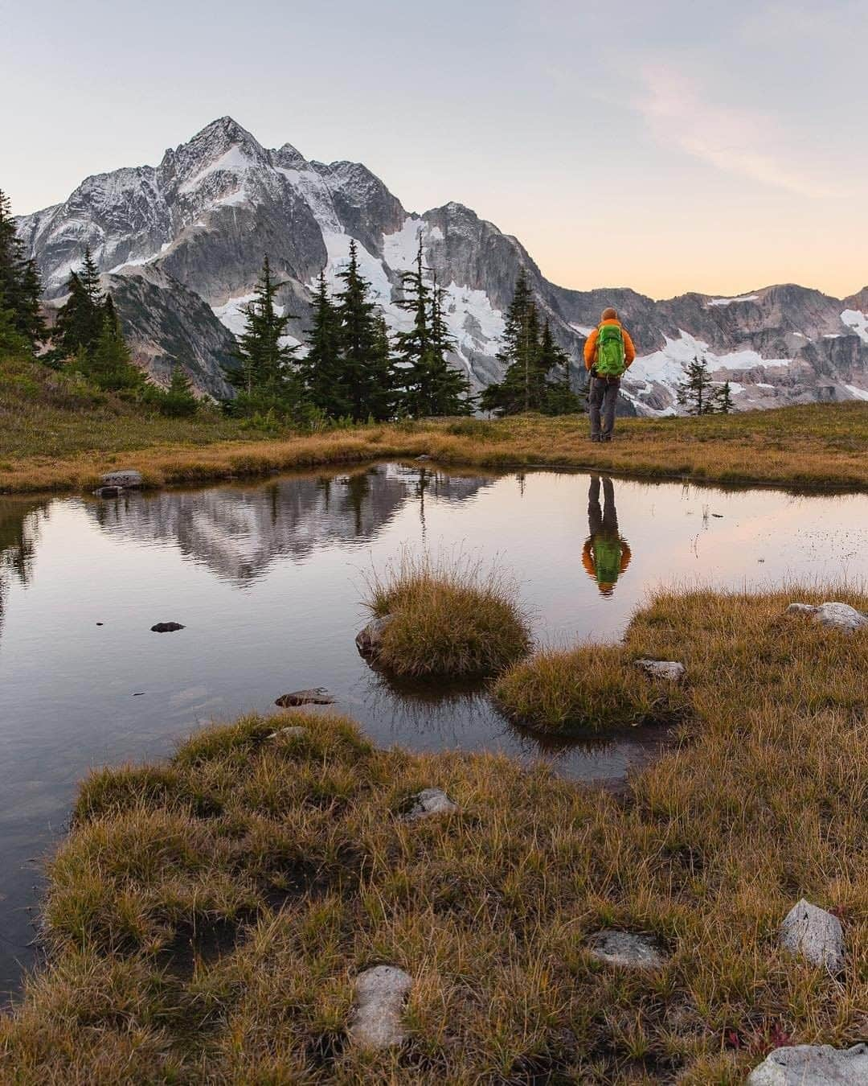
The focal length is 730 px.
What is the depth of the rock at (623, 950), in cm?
363.7
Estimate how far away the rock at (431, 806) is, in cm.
499.2
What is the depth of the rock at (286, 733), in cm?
589.5
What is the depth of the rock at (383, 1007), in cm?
324.4
